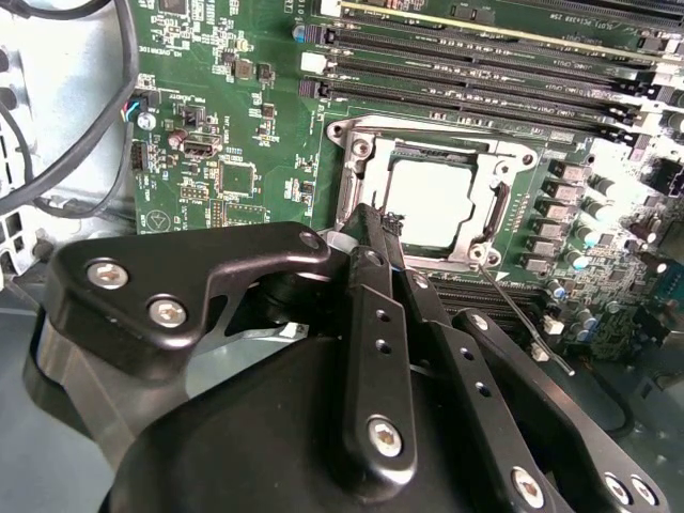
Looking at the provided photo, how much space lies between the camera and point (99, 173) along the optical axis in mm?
219

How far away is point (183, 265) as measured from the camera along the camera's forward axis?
3.29 inches

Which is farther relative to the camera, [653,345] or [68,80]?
[653,345]

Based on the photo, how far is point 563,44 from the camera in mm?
178

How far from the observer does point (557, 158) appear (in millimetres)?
206

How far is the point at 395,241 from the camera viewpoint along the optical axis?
0.156 meters

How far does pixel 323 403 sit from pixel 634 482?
0.060 metres

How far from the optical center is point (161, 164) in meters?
0.204

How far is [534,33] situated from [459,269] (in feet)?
0.385

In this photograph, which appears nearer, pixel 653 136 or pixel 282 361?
pixel 282 361

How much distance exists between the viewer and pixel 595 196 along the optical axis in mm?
216

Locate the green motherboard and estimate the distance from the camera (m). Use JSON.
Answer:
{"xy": [236, 128], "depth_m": 0.196}

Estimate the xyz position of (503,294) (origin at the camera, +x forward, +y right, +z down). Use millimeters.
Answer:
(232, 90, 22)

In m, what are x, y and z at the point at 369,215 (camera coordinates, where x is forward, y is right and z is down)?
(0.169, 0.011, -0.016)

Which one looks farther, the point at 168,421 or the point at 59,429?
the point at 59,429

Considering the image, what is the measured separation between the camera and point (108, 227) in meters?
0.235

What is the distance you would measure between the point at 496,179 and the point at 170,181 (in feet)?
0.523

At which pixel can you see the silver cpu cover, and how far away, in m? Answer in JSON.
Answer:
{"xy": [362, 176], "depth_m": 0.203}
